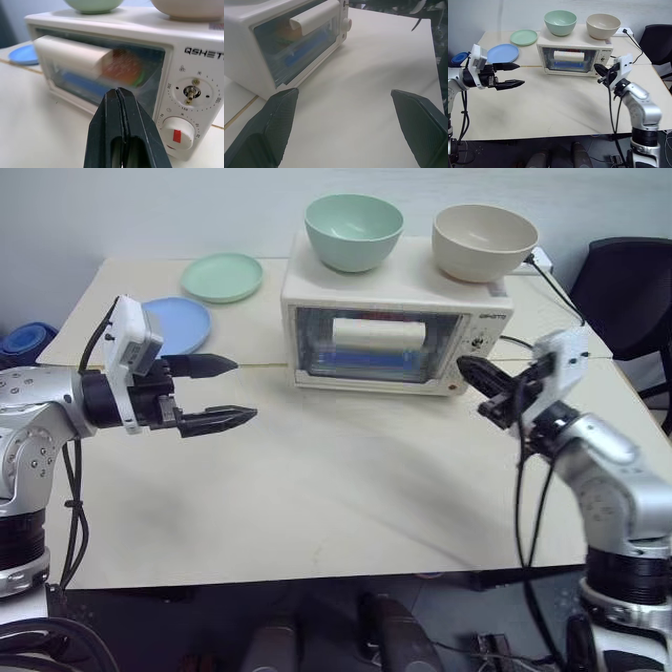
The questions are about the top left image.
Query: Which has the larger distance to the camera, point x=178, y=128 or point x=33, y=71? Tell me briefly.
Result: Between point x=178, y=128 and point x=33, y=71, the greater distance from the camera belongs to point x=33, y=71.
Query: What is the depth value of the knobs at x=177, y=132 (mm)? Tell me briefly.
Result: The range from the camera to the knobs at x=177, y=132 is 151 mm.
Query: How far into the scene is point x=152, y=37, counting from the camera (mm)? Tell me briefly.
Result: Seen from the camera, point x=152, y=37 lies at a depth of 134 mm.
Query: How far is point x=157, y=80 from me, looking through this camera (mm)? Tell me briefly.
Result: Point x=157, y=80 has a depth from the camera of 163 mm.
